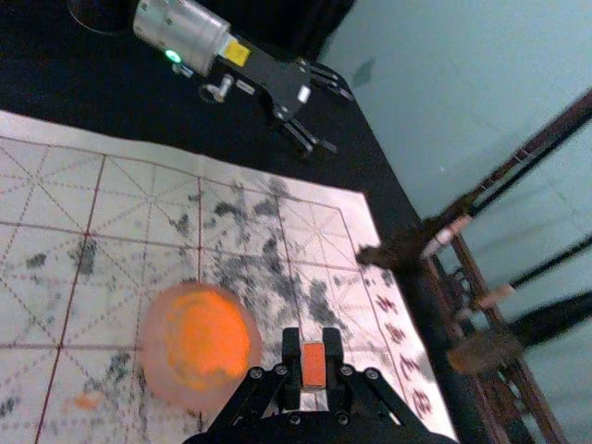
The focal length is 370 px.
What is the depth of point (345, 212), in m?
0.507
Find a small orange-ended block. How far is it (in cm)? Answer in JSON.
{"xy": [313, 351], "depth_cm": 15.3}
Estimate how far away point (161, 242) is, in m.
0.343
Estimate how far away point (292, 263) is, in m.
0.402
